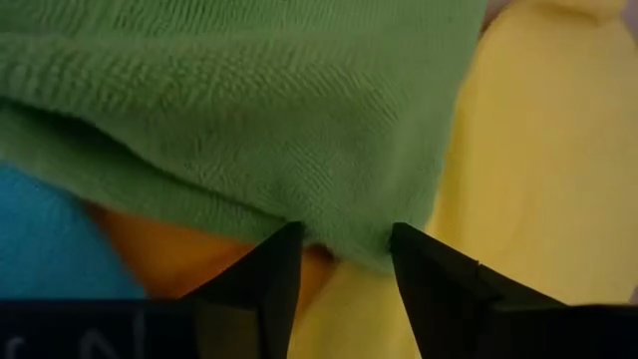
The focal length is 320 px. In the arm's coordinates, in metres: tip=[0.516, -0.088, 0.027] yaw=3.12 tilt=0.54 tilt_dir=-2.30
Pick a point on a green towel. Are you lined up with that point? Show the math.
Green towel: pixel (231, 118)
Spot straight below the gripper: (349, 238)
Error right in the picture: about -0.040 m
Error up in the picture: about 0.036 m
Picture right, in the arm's axes = (cos(yaw), sin(yaw)) = (cos(3.12), sin(3.12)) = (-1.000, 0.022)
Picture up, in the arm's axes = (-sin(yaw), cos(yaw)) = (-0.022, -1.000)
Move = error right * picture right + error up * picture up = -0.040 * (-1.000, 0.022) + 0.036 * (-0.022, -1.000) = (0.039, -0.037) m
Goal = tip + move = (0.516, -0.088) + (0.039, -0.037) = (0.555, -0.125) m
Length of the move = sqrt(0.039^2 + (-0.037)^2) = 0.054 m
Lined up (within 0.02 m)? 0.054 >= 0.02, so no
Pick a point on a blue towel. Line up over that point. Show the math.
Blue towel: pixel (61, 263)
Spot straight below the gripper: (349, 238)
Error right in the picture: about -0.084 m
Error up in the picture: about -0.004 m
Picture right, in the arm's axes = (cos(yaw), sin(yaw)) = (cos(3.12), sin(3.12)) = (-1.000, 0.022)
Picture up, in the arm's axes = (-sin(yaw), cos(yaw)) = (-0.022, -1.000)
Move = error right * picture right + error up * picture up = -0.084 * (-1.000, 0.022) + (-0.004) * (-0.022, -1.000) = (0.084, 0.002) m
Goal = tip + move = (0.516, -0.088) + (0.084, 0.002) = (0.600, -0.086) m
Length of the move = sqrt(0.084^2 + 0.002^2) = 0.084 m
Lined up before the move (within 0.02 m)? 0.084 >= 0.02, so no
